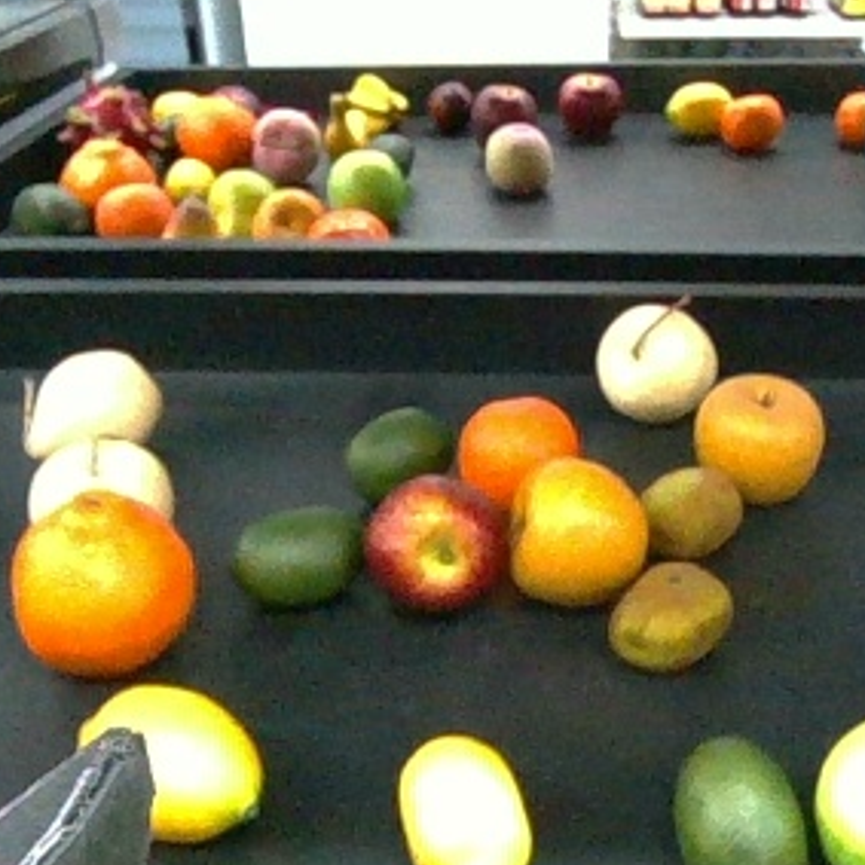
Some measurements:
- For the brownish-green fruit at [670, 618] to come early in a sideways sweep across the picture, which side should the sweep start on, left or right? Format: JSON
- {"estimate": "right"}
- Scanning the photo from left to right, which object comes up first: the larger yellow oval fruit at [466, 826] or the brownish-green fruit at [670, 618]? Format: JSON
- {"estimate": "the larger yellow oval fruit"}
